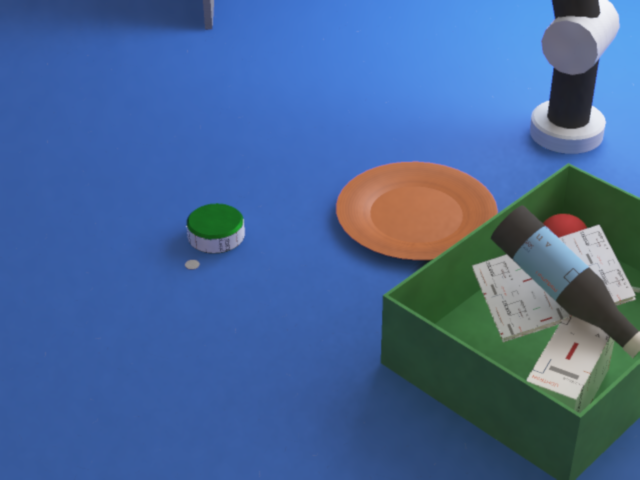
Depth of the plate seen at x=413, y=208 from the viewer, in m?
1.9 metres

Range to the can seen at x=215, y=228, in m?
1.8 metres

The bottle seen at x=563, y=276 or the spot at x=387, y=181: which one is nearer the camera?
The bottle seen at x=563, y=276

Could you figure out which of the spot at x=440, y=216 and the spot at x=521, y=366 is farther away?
The spot at x=440, y=216

